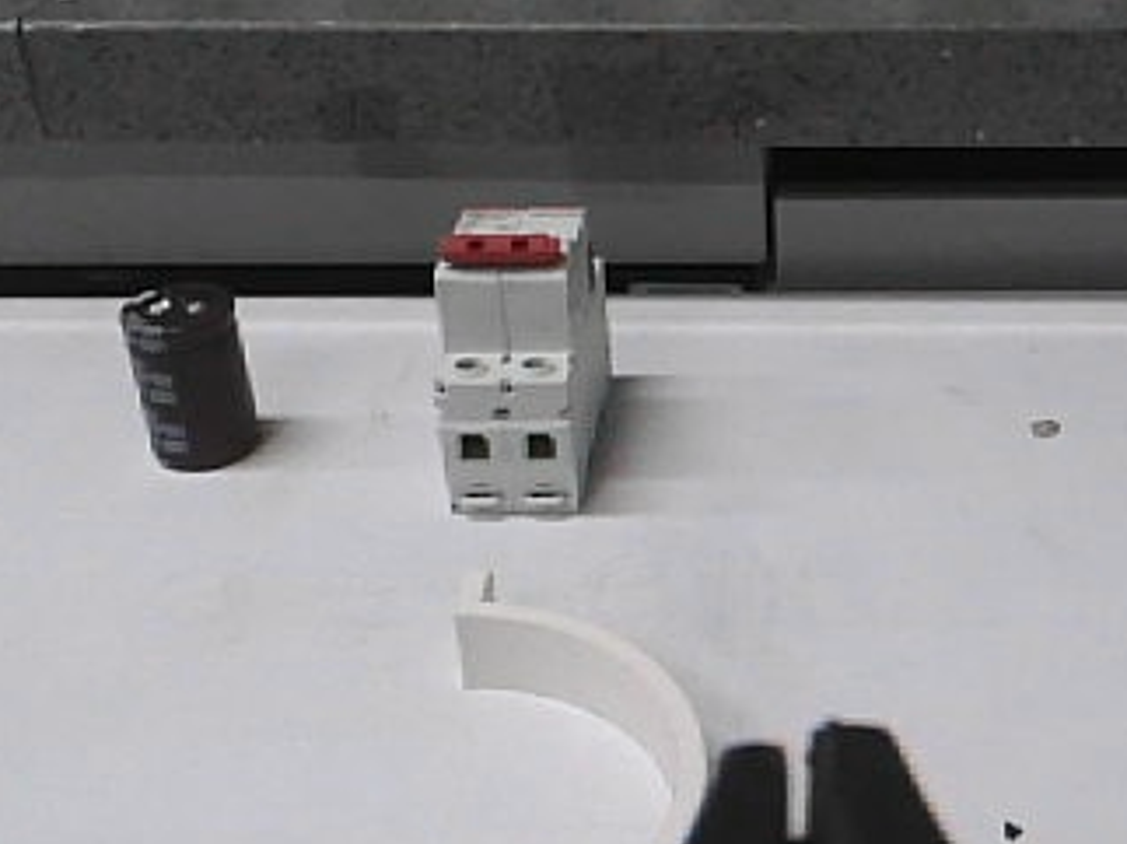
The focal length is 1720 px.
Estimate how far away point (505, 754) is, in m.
0.387
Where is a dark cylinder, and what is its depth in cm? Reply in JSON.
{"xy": [180, 330], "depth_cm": 46.9}
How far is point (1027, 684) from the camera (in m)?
0.404
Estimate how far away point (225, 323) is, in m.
0.478
